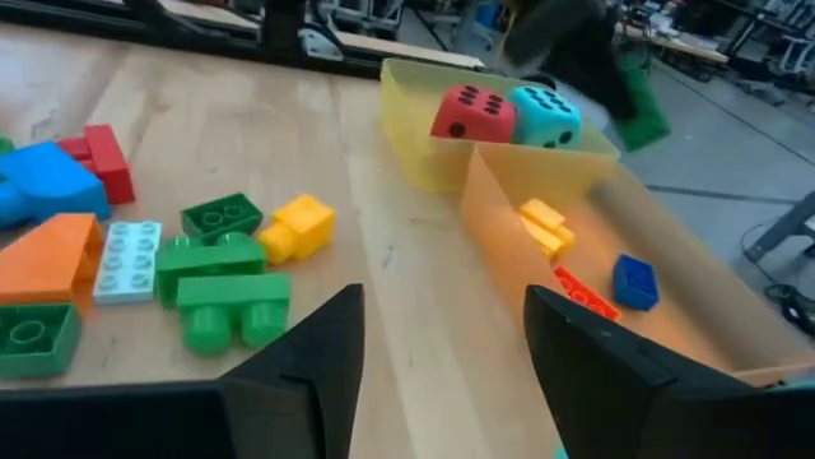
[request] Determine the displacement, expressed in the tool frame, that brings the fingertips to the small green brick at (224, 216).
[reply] 14.7 cm to the left; 4.0 cm down; 19.0 cm forward
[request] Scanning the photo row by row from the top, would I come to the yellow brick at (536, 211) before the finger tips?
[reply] Yes
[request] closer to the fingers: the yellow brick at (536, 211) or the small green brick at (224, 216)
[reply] The small green brick
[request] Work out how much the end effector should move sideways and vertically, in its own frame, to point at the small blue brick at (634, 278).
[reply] 19.5 cm to the right; 11.7 cm down
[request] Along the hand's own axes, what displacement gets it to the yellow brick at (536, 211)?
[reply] 11.0 cm to the right; 6.4 cm down; 28.0 cm forward
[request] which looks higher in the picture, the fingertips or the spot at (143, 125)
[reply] The spot at (143, 125)
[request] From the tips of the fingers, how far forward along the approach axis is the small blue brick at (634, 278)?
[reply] Around 24.2 cm
